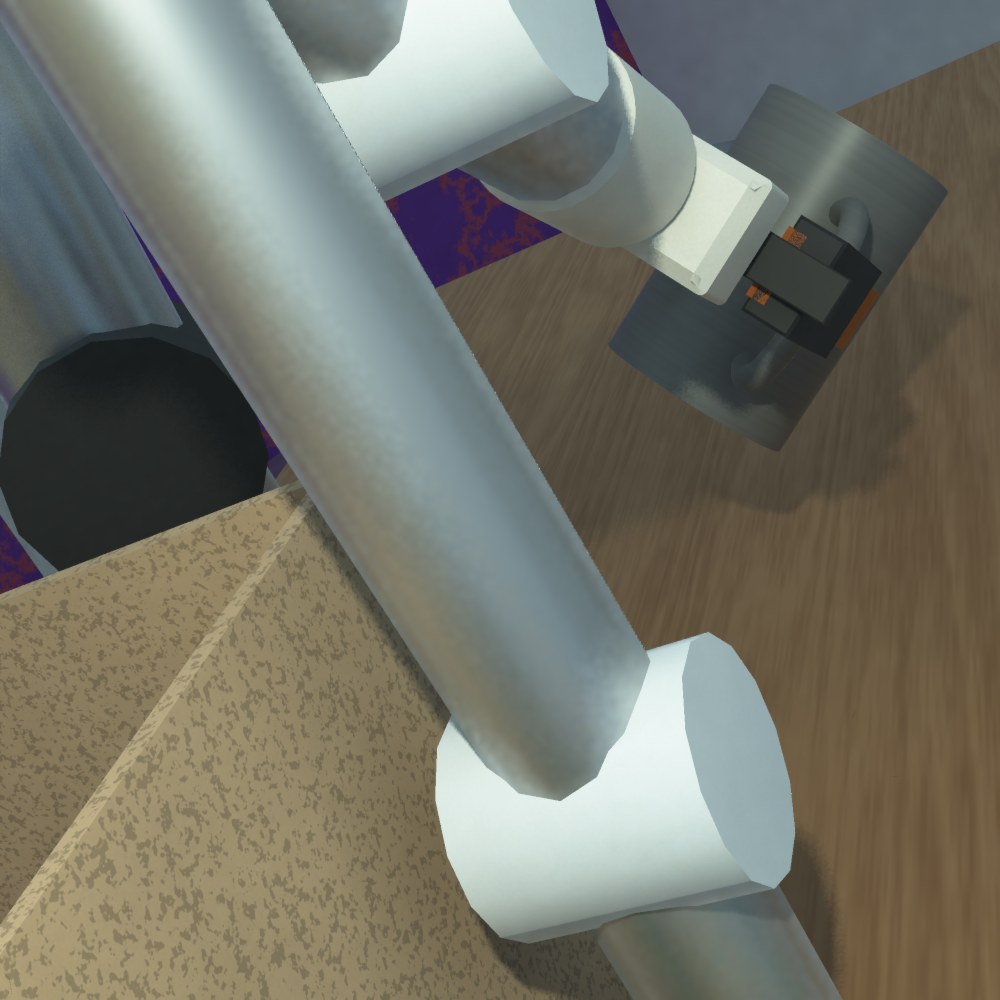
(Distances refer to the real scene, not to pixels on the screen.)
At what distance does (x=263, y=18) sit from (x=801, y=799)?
37.6 cm

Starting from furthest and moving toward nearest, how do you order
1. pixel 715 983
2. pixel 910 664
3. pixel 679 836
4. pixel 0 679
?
pixel 910 664
pixel 0 679
pixel 715 983
pixel 679 836

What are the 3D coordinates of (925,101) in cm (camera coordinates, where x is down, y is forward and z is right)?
(-29.6, 123.5, 31.6)

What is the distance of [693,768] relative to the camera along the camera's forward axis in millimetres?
327

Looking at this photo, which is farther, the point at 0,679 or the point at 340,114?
the point at 0,679

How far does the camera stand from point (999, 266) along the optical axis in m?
0.90

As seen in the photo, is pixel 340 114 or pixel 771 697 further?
pixel 771 697

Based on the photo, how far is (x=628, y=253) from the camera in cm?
127.8

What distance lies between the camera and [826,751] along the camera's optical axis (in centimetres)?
59.6

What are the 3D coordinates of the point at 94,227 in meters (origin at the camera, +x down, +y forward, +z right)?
(-0.109, 0.665, -0.162)

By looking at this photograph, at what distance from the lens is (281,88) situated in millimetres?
287

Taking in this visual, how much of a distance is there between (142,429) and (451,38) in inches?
14.72

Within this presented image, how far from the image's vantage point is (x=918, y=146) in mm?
1150

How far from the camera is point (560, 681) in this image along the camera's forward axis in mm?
329

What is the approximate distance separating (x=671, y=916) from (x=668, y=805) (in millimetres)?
35

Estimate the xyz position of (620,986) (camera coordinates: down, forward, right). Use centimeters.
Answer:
(13.0, 44.4, 3.2)

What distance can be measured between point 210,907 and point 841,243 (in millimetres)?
269

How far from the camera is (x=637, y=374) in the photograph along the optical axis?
1034mm

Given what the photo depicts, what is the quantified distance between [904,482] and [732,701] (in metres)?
0.41

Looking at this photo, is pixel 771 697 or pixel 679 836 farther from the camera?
pixel 771 697

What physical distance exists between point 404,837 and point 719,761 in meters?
0.08

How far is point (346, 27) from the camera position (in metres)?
0.32

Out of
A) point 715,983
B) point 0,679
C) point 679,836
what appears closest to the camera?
point 679,836
